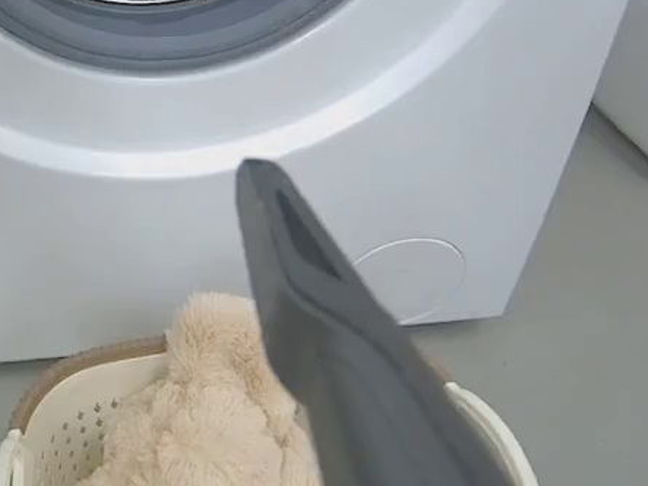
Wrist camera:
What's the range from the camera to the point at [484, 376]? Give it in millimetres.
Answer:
727 mm
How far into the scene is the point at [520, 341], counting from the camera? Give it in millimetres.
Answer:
769 mm
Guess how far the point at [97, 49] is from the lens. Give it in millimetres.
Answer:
454 mm
